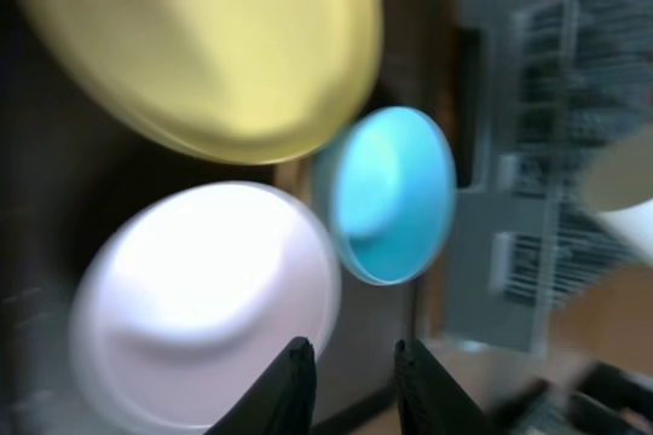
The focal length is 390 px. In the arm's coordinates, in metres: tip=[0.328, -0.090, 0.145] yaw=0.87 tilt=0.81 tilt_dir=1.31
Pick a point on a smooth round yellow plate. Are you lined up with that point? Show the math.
Smooth round yellow plate: at (236, 77)
Going straight down, the gripper lands at: (151, 252)
Gap right in the picture ≈ 0.051 m
Gap up in the picture ≈ 0.094 m
Picture right, in the arm's axes = (cos(yaw), sin(yaw)) = (cos(0.87), sin(0.87)) = (0.645, 0.764)
Picture up, in the arm's axes = (-sin(yaw), cos(yaw)) = (-0.764, 0.645)
Move = gap right · picture right + gap up · picture up = 0.051 · (0.645, 0.764) + 0.094 · (-0.764, 0.645) = (-0.039, 0.100) m
Target = tip + move = (0.328, -0.090) + (-0.039, 0.100) = (0.289, 0.010) m
Distance to move = √((-0.039)² + 0.100²) = 0.107 m
Lined up (within 0.02 m)? 0.107 ≥ 0.02, so no
